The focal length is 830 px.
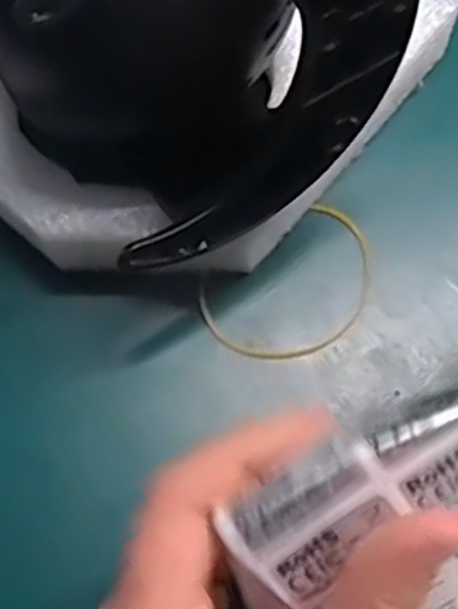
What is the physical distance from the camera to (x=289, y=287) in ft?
0.981

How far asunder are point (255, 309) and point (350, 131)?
0.077 m

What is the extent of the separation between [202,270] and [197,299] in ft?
0.035

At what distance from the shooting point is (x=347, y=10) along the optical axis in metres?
0.211

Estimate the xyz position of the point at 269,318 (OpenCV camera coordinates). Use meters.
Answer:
(0.014, 0.005, 0.295)

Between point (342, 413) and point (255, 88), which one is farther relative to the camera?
point (342, 413)

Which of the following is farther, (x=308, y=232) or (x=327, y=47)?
(x=308, y=232)

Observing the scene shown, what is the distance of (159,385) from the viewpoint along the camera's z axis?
0.968 ft

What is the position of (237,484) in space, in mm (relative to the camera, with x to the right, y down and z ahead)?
(2, 40, 190)

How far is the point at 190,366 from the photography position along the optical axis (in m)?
0.294

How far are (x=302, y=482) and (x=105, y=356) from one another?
0.416ft

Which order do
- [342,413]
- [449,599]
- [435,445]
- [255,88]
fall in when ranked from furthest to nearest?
[342,413] → [255,88] → [449,599] → [435,445]

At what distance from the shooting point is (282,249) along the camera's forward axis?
303mm

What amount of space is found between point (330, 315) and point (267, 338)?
2.4 centimetres

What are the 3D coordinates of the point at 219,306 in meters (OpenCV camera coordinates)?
(-0.003, 0.001, 0.295)

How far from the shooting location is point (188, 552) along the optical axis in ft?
0.616

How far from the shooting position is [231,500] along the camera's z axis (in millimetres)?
191

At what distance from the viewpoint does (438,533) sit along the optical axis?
169 millimetres

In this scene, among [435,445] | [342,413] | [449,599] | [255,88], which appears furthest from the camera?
[342,413]

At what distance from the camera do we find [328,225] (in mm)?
303

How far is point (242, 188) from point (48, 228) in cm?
6.5

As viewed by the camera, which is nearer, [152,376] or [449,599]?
[449,599]

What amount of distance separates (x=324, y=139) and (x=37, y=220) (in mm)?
95
